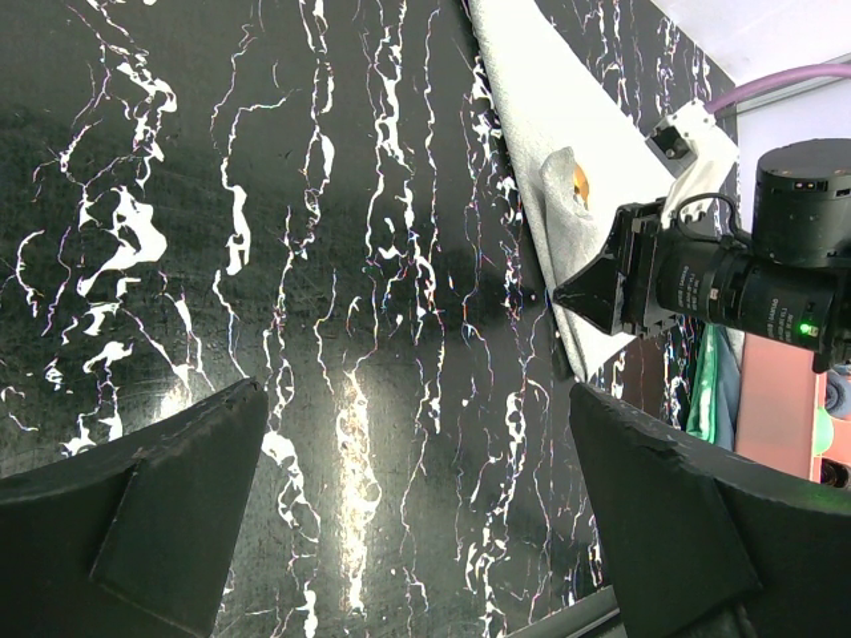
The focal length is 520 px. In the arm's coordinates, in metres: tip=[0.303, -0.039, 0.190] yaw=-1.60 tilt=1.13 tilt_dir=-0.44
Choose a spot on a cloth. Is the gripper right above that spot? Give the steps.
Cloth: pixel (553, 109)
Where the gripper would land: (212, 384)
Gap right in the image: about 0.303 m
Gap up in the image: about 0.270 m
Image right, in the arm's axes = (cos(yaw), sin(yaw)) = (cos(-1.60), sin(-1.60)) = (-0.029, -1.000)
Image up, in the arm's axes = (-sin(yaw), cos(yaw)) = (1.000, -0.029)
Move = gap right * image right + gap up * image up = 0.303 * (-0.029, -1.000) + 0.270 * (1.000, -0.029) = (0.261, -0.311) m
Goal = tip + move = (0.303, -0.039) + (0.261, -0.311) = (0.564, -0.350) m
Distance to move = sqrt(0.261^2 + (-0.311)^2) = 0.406 m
Lined up (within 0.02 m)? 0.406 >= 0.02, so no
